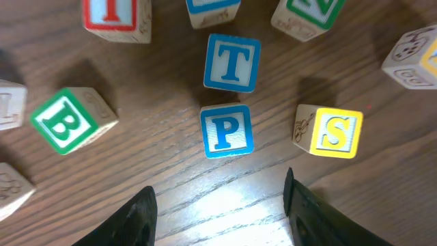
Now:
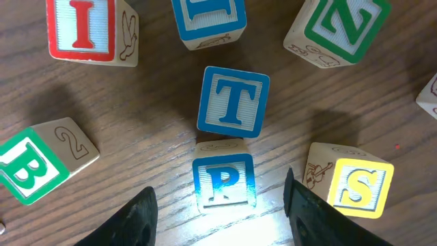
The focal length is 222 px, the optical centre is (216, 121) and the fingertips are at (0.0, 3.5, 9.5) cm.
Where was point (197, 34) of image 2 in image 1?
[202, 9]
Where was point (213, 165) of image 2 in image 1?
[217, 116]
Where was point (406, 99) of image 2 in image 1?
[373, 66]
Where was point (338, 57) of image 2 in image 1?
[313, 25]
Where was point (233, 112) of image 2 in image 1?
[232, 71]
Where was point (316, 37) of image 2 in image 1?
[296, 10]
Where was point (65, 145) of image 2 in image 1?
[93, 106]
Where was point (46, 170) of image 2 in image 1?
[79, 124]
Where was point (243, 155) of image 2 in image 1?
[241, 107]
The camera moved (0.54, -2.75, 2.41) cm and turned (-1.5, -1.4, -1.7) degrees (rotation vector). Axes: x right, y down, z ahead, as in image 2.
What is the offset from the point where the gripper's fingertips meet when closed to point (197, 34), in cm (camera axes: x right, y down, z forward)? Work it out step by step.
Match in image 1: (202, 9)
Lens distortion: small
Without the rotation = (202, 9) rotated by (1.5, 1.4, 1.7) degrees = (211, 1)
Shift in y = 1 - 34 = -33 px
Pixels from centre = 1 - 121 = -120 px
Depth = (focal length * move down - pixels from centre * move ahead) / shift = (222 * (-2.75) - (-120) * 2.41) / (-33) = (-610.5 - (-289.2)) / (-33) = -321.3 / (-33) = 9.7 cm
Right of the camera = (x - centre x) * depth / focal length = (197 - 216) * 9.7 / 222 = -0.8 cm
Down from the camera = (y - centre y) * depth / focal length = (34 - 121) * 9.7 / 222 = -3.8 cm
From the fingertips = (right, down, depth) - fingertips = (-0.8, -3.8, 9.7) - (0.0, 3.5, 9.5) = (-0.8, -7.3, 0.2) cm
Would the fingertips close on that exact spot? no
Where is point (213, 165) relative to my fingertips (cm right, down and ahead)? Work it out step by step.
Match in image 1: (217, 116)
Lens distortion: small
Without the rotation = (217, 116) rotated by (1.5, 1.4, 1.7) degrees = (223, 110)
Shift in y = 110 - 165 = -55 px
Pixels from centre = 110 - 121 = -11 px
Depth = (focal length * move down - pixels from centre * move ahead) / shift = (222 * (-2.75) - (-11) * 2.41) / (-55) = (-610.5 - (-26.51)) / (-55) = -583.99 / (-55) = 10.6 cm
Right of the camera = (x - centre x) * depth / focal length = (213 - 216) * 10.6 / 222 = -0.1 cm
Down from the camera = (y - centre y) * depth / focal length = (165 - 121) * 10.6 / 222 = 2.1 cm
From the fingertips = (right, down, depth) - fingertips = (-0.1, 2.1, 10.6) - (0.0, 3.5, 9.5) = (-0.1, -1.4, 1.1) cm
Would the fingertips close on that exact spot? no
